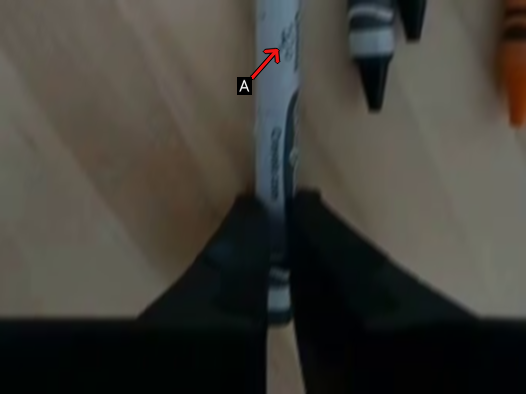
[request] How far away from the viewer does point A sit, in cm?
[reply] 9.3
